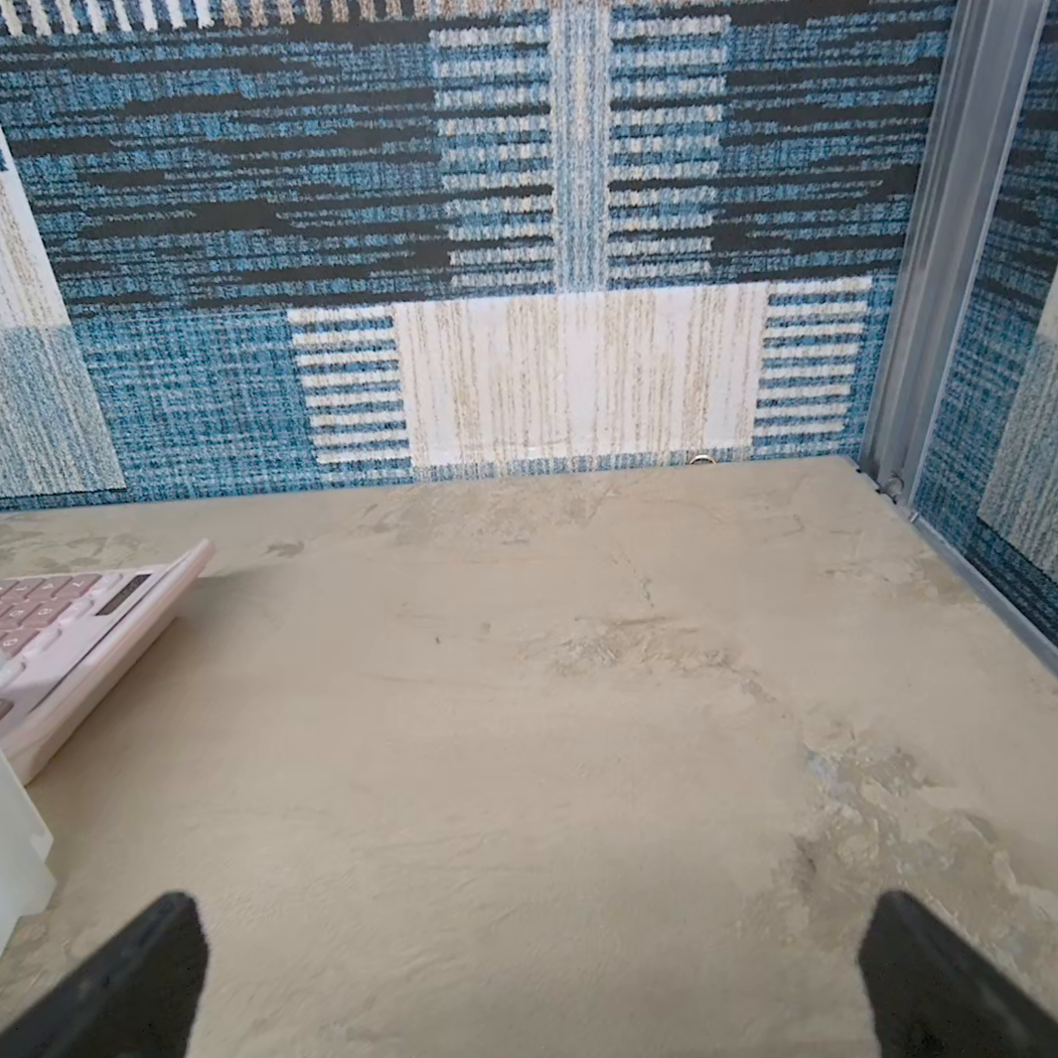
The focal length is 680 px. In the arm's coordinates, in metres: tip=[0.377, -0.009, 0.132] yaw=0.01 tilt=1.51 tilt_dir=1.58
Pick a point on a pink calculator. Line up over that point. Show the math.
Pink calculator: at (70, 616)
Spot straight below the gripper: below the image
Gap right in the image ≈ -0.216 m
Gap up in the image ≈ 0.206 m
Image right, in the arm's axes = (cos(yaw), sin(yaw)) = (cos(0.01), sin(0.01)) = (1.000, 0.010)
Image up, in the arm's axes = (-sin(yaw), cos(yaw)) = (-0.010, 1.000)
Move = gap right × image right + gap up × image up = -0.216 × (1.000, 0.010) + 0.206 × (-0.010, 1.000) = (-0.218, 0.204) m
New position = tip + move = (0.377, -0.009) + (-0.218, 0.204) = (0.159, 0.195) m
Length of the move = √((-0.218)² + 0.204²) = 0.299 m
Lined up already (within 0.02 m)? 0.299 ≥ 0.02, so no
